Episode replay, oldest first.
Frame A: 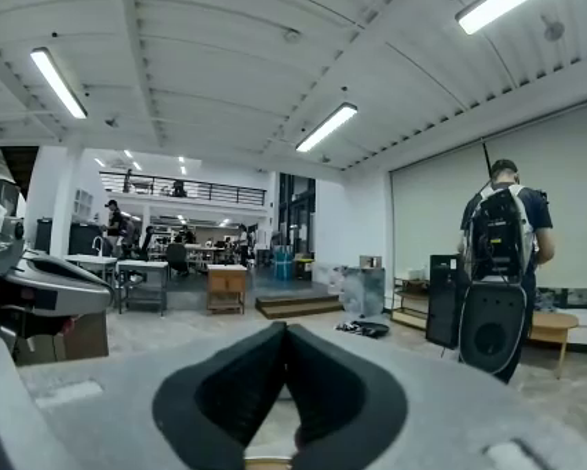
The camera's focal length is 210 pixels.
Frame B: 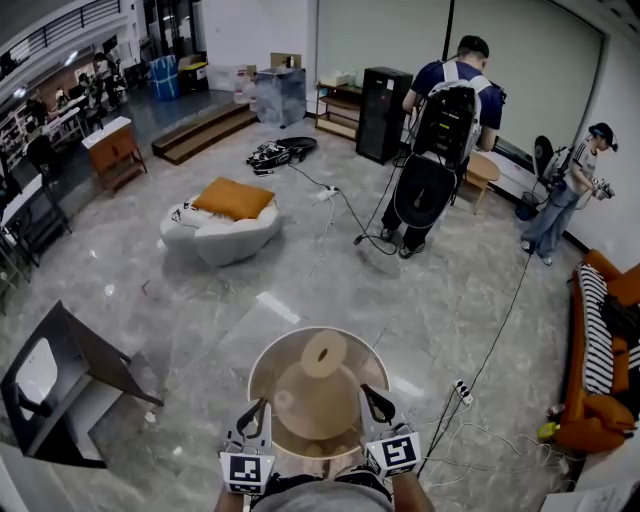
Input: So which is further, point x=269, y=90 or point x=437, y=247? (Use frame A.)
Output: point x=437, y=247
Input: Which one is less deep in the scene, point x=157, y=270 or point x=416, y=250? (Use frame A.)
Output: point x=157, y=270
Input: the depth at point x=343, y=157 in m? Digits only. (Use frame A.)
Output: 4.03
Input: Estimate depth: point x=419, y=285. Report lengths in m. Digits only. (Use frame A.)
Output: 3.10
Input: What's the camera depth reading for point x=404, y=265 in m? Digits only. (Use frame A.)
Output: 3.51
